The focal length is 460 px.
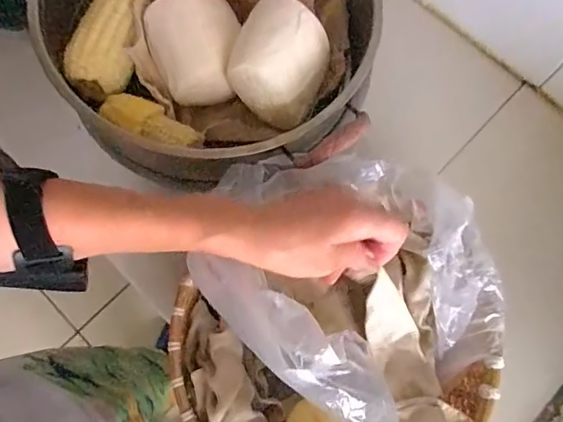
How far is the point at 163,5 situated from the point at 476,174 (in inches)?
16.89

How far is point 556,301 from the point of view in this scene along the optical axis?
1.900ft

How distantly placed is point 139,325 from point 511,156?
111.9 centimetres

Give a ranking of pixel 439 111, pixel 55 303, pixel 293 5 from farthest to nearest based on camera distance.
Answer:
pixel 55 303 > pixel 439 111 > pixel 293 5

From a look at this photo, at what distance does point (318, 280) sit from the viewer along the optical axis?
1.465ft

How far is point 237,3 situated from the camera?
1.571ft

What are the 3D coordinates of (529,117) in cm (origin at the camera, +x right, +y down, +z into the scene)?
(31.5, -11.6, 59.5)

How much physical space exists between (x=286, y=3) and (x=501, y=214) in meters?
0.39

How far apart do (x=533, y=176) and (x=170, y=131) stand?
46.0 cm

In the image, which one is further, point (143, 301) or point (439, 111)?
point (143, 301)

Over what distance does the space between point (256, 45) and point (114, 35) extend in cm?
14.7

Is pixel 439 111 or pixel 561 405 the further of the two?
pixel 439 111

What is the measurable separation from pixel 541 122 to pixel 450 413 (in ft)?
1.29

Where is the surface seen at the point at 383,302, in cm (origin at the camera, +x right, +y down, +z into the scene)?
(8.9, 8.1, 40.0)

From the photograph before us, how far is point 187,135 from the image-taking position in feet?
1.42

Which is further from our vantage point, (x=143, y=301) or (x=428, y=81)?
(x=143, y=301)

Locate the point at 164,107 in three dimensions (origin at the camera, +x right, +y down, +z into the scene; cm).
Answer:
(-11.3, -9.8, 45.0)

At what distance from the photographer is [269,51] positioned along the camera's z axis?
0.42 meters

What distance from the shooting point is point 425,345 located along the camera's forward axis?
1.428 ft

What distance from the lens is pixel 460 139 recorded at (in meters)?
0.59

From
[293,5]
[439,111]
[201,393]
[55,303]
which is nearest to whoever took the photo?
[201,393]

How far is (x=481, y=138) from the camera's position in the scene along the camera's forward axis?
0.60 meters

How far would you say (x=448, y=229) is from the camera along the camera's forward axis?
15.52 inches
